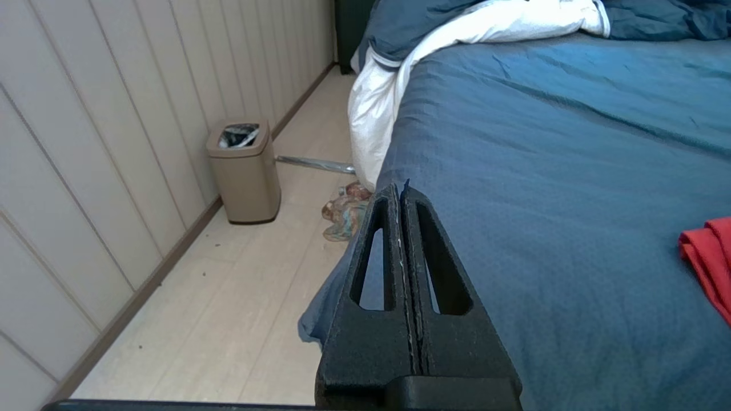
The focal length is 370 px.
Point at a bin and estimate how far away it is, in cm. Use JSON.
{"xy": [244, 169], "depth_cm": 97.1}
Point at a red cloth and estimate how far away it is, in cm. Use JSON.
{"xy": [706, 241], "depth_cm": 32.5}
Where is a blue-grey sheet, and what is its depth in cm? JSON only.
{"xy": [562, 140], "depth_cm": 49.3}
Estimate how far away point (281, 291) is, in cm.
88.8
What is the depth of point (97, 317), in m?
0.77
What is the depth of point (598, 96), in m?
0.59
